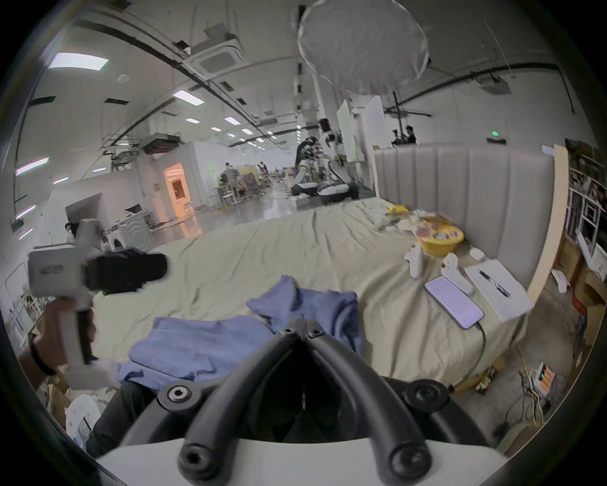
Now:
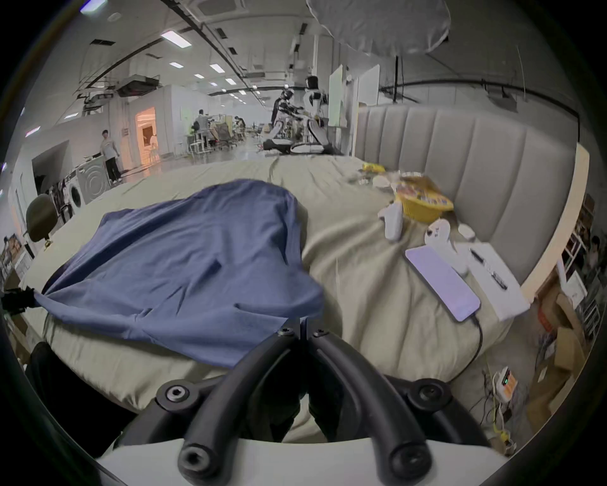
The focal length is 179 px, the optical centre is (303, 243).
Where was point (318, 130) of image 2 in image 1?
[340, 169]
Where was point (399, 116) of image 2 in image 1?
[409, 156]
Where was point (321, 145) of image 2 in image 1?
[345, 184]
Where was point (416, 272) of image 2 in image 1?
[433, 298]
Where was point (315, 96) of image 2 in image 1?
[330, 138]
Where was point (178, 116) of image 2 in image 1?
[205, 170]
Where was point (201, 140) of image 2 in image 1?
[231, 191]
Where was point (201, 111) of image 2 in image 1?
[227, 164]
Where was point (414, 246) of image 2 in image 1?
[432, 279]
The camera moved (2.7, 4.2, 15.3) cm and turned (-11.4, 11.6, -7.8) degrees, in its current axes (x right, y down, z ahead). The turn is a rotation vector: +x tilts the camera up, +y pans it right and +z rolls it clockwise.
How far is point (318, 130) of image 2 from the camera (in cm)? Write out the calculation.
Same point in image 1: (340, 169)
Lens distortion: too large to triangulate
Depth by eye ≈ 251.4 cm
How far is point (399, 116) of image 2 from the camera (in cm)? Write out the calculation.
Same point in image 1: (409, 156)
Lens distortion: too large to triangulate
Depth by eye ≈ 55.6 cm
